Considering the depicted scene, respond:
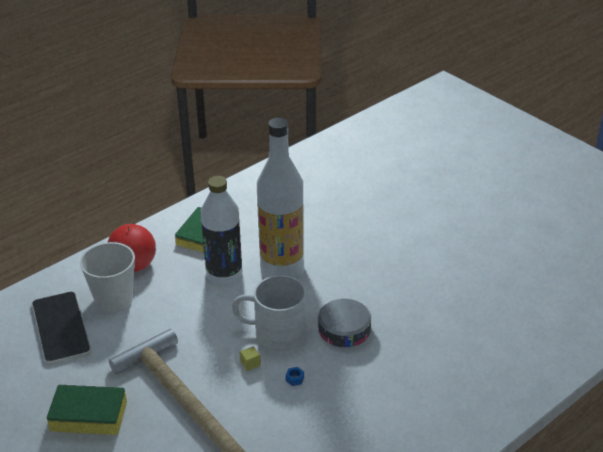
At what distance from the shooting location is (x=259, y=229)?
5.599 feet

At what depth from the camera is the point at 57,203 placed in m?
3.27

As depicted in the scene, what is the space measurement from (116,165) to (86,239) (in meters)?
0.39

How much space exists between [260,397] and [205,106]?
2.30m

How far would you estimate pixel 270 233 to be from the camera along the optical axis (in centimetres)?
168.5

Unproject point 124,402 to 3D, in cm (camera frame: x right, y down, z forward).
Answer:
(-26.3, 26.3, 152.8)

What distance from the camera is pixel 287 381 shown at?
5.154 feet

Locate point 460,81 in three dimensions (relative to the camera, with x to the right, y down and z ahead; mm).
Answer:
(351, -319, 2266)

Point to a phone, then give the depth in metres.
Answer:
(60,328), 1.659 metres

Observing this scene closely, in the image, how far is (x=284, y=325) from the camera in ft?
5.22

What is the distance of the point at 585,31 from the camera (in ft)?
13.58

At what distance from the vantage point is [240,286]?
174.5 centimetres

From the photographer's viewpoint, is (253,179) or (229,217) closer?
(229,217)

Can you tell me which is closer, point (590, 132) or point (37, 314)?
point (37, 314)

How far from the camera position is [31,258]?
306.6 centimetres

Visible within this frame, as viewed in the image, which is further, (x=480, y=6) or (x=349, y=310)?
(x=480, y=6)

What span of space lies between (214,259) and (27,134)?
2.08 metres

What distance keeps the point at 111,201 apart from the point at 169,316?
1.65 metres
